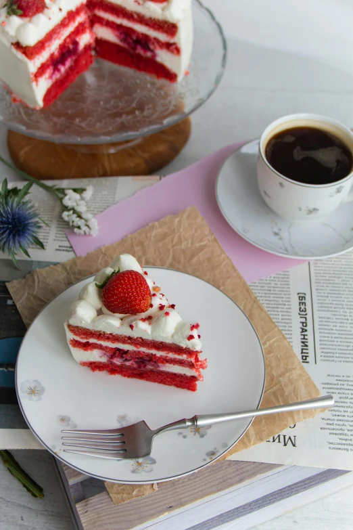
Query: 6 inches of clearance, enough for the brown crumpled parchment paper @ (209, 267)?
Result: Nope
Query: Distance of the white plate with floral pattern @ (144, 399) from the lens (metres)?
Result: 0.619 metres
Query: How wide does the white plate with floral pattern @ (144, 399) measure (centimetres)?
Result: 18.0 centimetres
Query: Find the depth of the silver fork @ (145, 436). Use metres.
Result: 0.594 metres
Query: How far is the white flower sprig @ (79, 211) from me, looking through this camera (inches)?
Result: 28.9 inches
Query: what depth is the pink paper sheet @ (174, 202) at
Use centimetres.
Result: 74.9 centimetres
